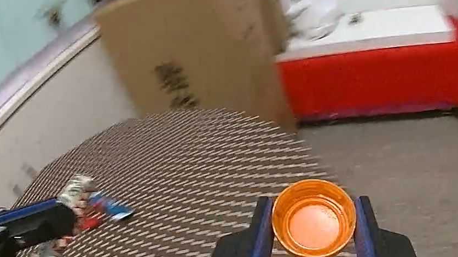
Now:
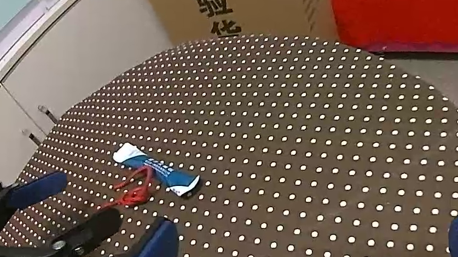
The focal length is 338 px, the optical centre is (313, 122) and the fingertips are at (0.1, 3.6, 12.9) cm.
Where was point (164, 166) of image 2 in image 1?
[112, 200]
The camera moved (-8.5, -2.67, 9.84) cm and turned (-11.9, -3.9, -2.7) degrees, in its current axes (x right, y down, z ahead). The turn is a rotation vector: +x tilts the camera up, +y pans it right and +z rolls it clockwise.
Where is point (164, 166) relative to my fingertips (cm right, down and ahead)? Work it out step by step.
Same point in image 1: (112, 200)
Lens distortion: too large to triangulate
Depth by eye ≈ 25.2 cm
Right of the camera ≈ -12.0 cm
Down from the camera ≈ 3.5 cm
Offset = (right, down, depth) − fingertips = (-12.0, 3.5, 25.2) − (0.1, 3.6, 12.9) = (-12.1, -0.1, 12.3) cm
Would closing now pinch that exact spot? no
